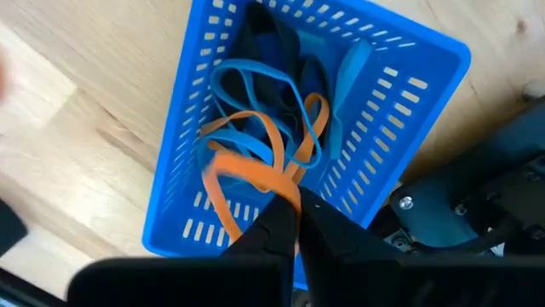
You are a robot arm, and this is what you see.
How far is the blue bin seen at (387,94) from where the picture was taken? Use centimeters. It's about 15.5 centimeters away.
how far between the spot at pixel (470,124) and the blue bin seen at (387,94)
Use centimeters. 7.9 centimeters
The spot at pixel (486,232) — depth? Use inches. Around 6.7 inches.
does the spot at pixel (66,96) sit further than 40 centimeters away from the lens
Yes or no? No
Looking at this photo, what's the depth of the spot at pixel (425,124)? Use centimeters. About 12.6 centimeters.
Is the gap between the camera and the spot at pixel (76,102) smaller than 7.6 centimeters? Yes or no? No
